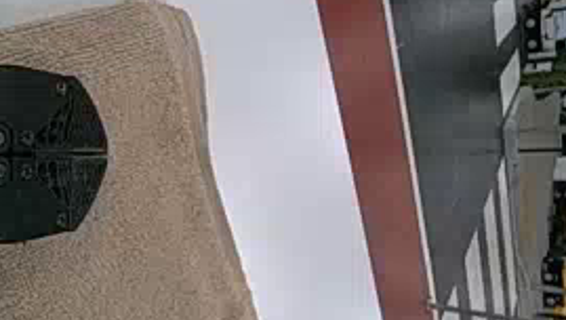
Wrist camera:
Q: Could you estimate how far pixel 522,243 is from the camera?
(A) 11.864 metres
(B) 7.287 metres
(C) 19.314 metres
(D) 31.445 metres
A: (B)
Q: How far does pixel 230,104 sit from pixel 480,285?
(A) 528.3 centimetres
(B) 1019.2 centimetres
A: (A)
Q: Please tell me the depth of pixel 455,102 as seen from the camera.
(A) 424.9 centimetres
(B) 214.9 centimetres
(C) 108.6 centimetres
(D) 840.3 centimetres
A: (A)
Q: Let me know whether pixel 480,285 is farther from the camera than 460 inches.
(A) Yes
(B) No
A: (B)
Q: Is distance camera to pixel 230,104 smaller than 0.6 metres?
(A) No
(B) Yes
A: (B)
